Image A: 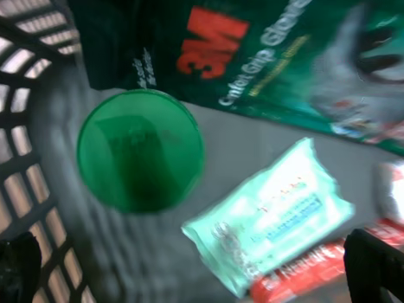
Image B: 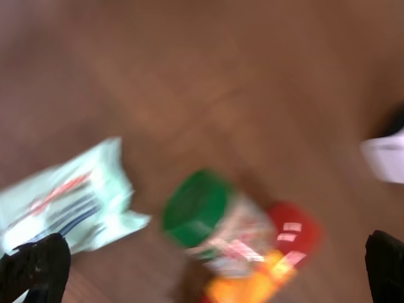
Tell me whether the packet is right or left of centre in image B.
left
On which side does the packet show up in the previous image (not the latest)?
right
